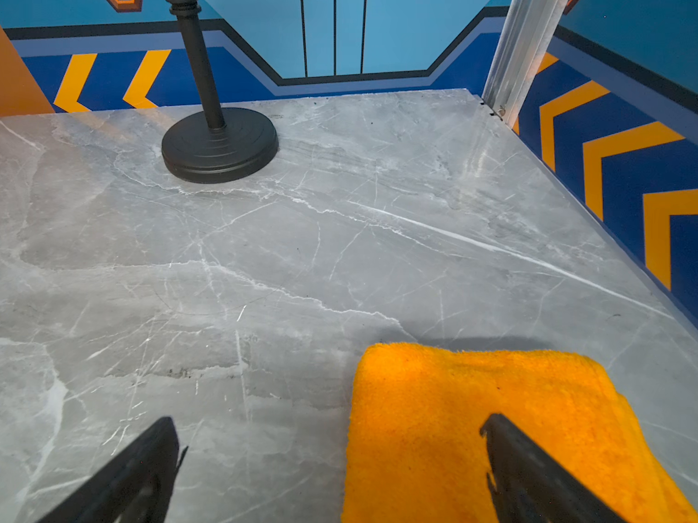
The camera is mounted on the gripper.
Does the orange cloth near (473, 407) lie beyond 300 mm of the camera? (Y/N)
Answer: N.
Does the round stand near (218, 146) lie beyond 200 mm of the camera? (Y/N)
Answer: Y.
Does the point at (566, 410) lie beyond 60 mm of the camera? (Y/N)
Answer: Y.
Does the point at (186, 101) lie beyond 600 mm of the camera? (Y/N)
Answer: N.
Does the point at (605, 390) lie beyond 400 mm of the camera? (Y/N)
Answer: N.
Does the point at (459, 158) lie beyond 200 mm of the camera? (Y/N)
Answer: Y.
